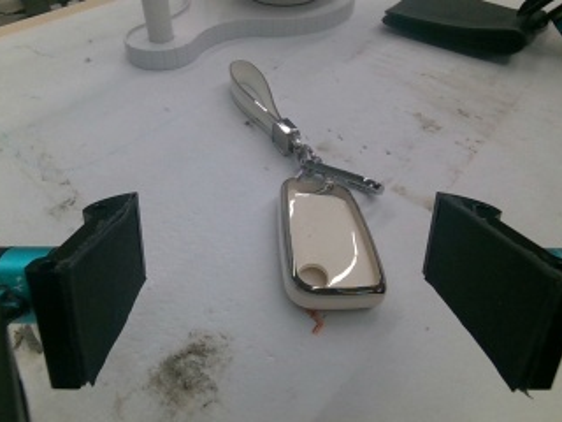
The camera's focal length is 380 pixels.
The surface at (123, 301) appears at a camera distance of 8.8 centimetres.
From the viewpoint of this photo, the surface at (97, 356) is 7.4 centimetres away.
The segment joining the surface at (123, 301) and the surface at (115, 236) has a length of 1.7 centimetres.
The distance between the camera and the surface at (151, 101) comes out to 25.7 centimetres.
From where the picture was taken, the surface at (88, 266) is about 7.1 centimetres away.
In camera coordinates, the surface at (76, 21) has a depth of 33.7 centimetres.
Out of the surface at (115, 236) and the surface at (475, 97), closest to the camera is the surface at (115, 236).
